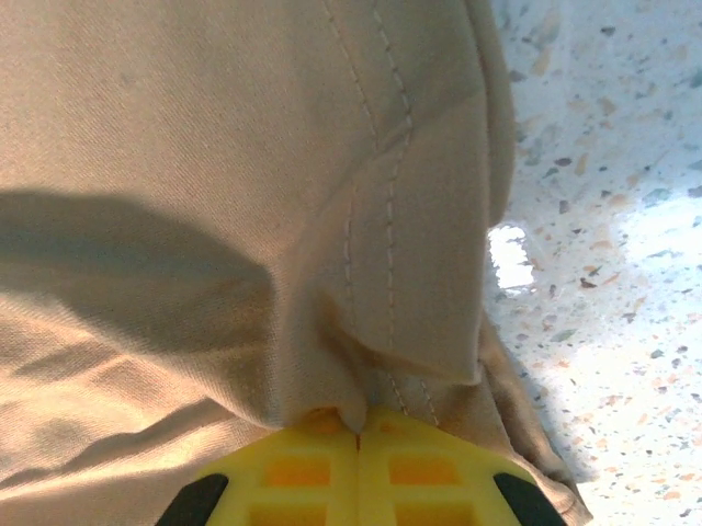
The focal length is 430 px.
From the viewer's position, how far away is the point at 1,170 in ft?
0.236

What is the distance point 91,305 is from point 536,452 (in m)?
0.101

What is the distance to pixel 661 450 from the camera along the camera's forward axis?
0.104 meters

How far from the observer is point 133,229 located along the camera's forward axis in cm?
7.8

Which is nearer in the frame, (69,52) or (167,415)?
(69,52)

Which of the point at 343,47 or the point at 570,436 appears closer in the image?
the point at 343,47

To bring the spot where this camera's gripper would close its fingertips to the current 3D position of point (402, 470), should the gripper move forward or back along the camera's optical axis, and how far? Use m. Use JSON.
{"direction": "back", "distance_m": 0.025}

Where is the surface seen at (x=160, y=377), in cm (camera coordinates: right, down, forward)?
(-4.2, 2.4, 9.3)

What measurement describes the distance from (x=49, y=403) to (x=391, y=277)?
0.087 metres

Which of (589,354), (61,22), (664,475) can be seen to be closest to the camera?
(61,22)

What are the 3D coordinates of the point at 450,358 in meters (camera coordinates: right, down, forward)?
(0.019, 0.018, 0.083)

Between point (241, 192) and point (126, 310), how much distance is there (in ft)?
0.112

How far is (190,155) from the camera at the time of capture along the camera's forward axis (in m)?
0.071

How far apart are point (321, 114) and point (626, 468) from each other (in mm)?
113

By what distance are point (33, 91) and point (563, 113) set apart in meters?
0.081

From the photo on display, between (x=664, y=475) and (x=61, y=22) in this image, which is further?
(x=664, y=475)

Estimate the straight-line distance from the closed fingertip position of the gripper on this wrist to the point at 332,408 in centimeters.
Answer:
1.1

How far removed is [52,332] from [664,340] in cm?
12.4

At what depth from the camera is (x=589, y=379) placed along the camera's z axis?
0.092 metres

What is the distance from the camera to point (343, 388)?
0.085 m

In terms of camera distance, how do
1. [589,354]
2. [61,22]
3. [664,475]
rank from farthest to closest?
[664,475]
[589,354]
[61,22]

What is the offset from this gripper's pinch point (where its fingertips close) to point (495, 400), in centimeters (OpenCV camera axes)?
(3.0, -0.5, 0.2)

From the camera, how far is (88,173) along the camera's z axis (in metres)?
0.073

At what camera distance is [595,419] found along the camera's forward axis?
0.323 ft

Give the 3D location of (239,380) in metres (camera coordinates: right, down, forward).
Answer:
(-0.024, 0.024, 0.089)

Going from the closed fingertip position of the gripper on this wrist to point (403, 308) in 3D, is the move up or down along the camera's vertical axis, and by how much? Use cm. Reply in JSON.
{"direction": "up", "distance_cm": 2.7}

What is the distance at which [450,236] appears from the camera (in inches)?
2.88
